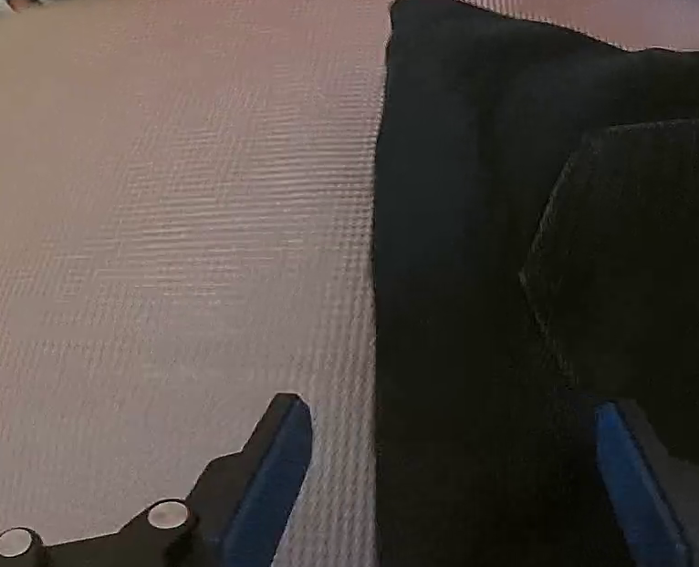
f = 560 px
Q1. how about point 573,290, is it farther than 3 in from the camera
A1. yes

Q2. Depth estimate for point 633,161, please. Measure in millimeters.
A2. 147 mm

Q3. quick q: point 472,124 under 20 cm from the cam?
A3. yes

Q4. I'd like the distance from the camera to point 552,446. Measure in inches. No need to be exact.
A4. 5 in

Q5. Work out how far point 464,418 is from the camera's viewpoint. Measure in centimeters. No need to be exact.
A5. 12 cm

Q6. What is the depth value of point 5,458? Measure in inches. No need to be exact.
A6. 6 in

